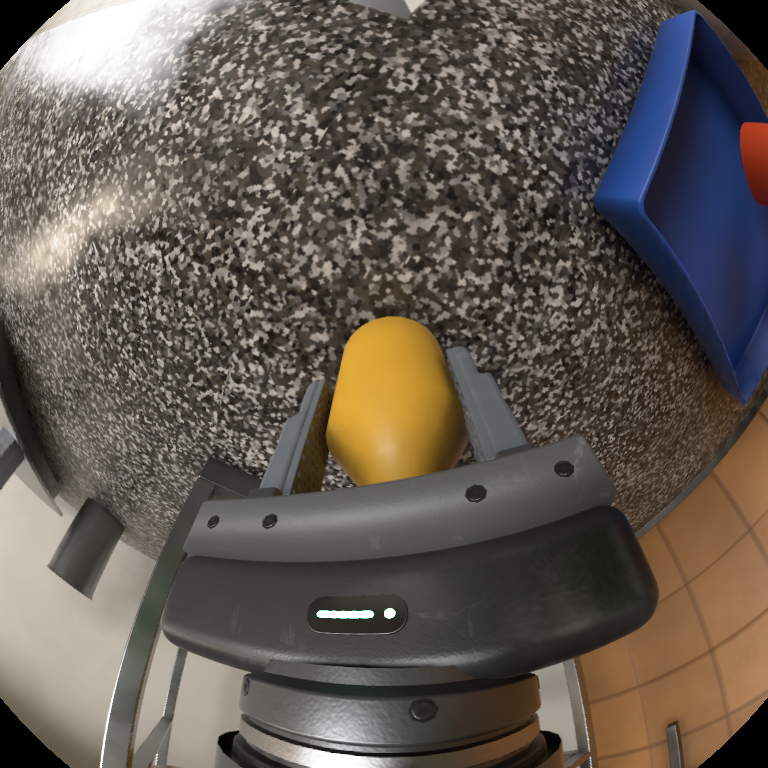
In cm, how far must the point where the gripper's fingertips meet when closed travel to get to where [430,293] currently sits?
6.9

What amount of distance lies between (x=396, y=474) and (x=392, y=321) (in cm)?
9.4

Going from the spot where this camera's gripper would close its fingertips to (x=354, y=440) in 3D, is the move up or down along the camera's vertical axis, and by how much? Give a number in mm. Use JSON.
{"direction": "down", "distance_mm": 23}

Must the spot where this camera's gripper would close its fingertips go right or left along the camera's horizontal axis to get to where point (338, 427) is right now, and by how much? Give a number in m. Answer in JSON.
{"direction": "left", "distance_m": 0.021}

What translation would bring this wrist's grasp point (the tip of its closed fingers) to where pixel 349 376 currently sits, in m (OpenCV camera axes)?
(-0.018, -0.001, -0.023)

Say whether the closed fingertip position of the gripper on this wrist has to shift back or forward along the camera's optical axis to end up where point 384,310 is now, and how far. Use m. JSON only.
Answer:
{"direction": "forward", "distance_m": 0.036}

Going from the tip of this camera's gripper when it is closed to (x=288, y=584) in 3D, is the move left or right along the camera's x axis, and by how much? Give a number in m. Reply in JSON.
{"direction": "left", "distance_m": 0.022}

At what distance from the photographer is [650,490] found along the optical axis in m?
0.324

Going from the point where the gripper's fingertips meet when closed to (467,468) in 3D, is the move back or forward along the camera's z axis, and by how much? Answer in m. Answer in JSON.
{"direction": "back", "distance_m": 0.089}

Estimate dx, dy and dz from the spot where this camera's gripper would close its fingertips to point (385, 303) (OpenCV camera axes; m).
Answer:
(-0.002, -0.050, 0.033)

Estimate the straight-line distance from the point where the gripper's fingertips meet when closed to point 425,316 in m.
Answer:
0.062

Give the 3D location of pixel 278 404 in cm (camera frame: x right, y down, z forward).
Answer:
(-8.5, 1.7, 23.1)

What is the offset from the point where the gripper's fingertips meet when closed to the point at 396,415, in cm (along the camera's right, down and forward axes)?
(0.2, 1.3, -4.7)

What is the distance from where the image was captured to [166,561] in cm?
16.4

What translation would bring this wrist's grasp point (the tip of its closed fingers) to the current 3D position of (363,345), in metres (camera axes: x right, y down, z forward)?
(-0.013, -0.017, -0.005)

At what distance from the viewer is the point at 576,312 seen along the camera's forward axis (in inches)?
7.32

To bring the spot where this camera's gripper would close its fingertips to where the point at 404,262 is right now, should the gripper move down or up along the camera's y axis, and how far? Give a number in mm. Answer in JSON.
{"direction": "up", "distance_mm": 73}

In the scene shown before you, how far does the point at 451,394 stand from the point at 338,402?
0.046 meters

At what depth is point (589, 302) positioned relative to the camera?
0.181 meters

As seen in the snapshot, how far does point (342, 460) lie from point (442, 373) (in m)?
0.057
